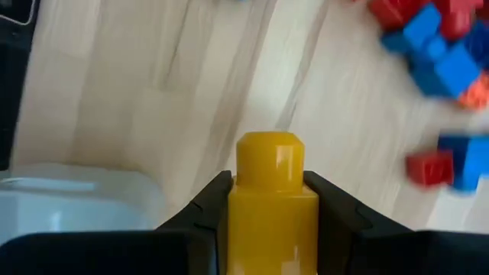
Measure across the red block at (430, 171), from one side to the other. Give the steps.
Real size: about 3.4 cm
Edge pixels: (428, 152), (432, 186)
Size in the image = sqrt((432 - 428)^2 + (186 - 152)^2) = 34 px
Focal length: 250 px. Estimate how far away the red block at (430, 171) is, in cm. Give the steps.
Distance from the camera = focal length * real size / size in the image = 250 * 3.4 / 34 = 25.0 cm
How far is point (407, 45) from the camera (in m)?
0.217
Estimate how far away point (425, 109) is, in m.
0.255
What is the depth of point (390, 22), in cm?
22.2
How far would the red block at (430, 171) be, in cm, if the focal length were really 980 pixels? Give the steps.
Distance from the camera = focal length * real size / size in the image = 980 * 3.4 / 34 = 98.0 cm
